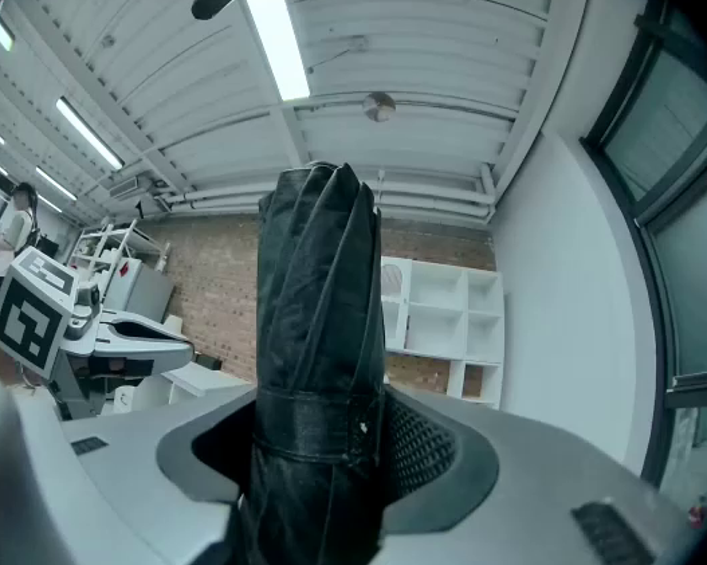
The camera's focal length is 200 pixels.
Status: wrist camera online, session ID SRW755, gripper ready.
The spot at pixel (224,313) is how far from the camera?
6 ft.

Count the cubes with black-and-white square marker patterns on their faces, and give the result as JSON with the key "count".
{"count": 1}

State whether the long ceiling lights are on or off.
Switched on

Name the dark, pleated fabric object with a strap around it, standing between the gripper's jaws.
A folded umbrella

Identify whichever of the spot at pixel (232,138) and the spot at pixel (195,231) lies farther from the camera.
The spot at pixel (195,231).

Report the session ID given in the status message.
The session ID is SRW755.

